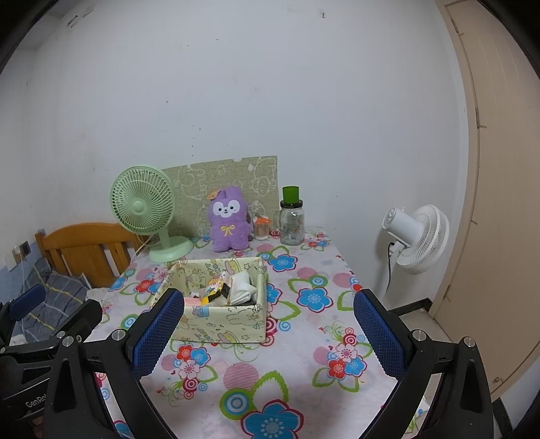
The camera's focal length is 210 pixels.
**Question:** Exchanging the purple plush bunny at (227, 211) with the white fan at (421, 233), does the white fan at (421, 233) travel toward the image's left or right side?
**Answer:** left

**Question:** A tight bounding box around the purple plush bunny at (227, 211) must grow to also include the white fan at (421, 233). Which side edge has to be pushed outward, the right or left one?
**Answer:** right

